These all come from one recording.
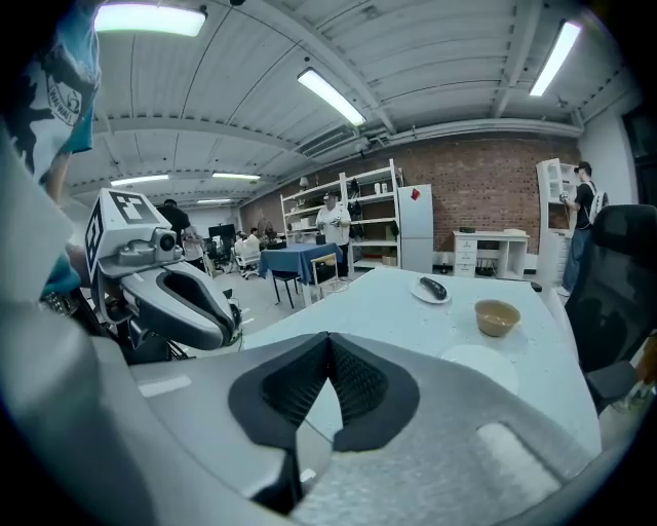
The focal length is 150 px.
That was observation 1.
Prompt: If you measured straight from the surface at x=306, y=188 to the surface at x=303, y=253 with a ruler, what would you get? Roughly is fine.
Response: approximately 2.7 metres

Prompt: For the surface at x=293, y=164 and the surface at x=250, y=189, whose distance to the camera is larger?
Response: the surface at x=250, y=189

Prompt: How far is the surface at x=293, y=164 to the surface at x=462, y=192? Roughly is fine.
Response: approximately 4.1 metres

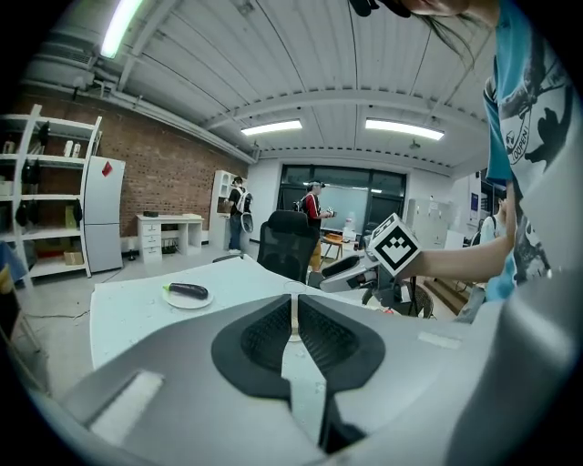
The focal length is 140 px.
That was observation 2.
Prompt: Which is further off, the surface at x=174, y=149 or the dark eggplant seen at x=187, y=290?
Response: the surface at x=174, y=149

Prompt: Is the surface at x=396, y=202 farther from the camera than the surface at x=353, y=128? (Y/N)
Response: Y

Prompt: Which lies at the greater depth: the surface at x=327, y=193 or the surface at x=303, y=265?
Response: the surface at x=327, y=193

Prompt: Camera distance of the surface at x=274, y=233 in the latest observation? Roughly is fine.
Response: approximately 1.1 metres

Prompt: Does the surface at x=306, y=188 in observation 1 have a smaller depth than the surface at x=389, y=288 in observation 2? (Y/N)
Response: N

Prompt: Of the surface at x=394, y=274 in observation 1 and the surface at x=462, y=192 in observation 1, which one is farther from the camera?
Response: the surface at x=462, y=192 in observation 1

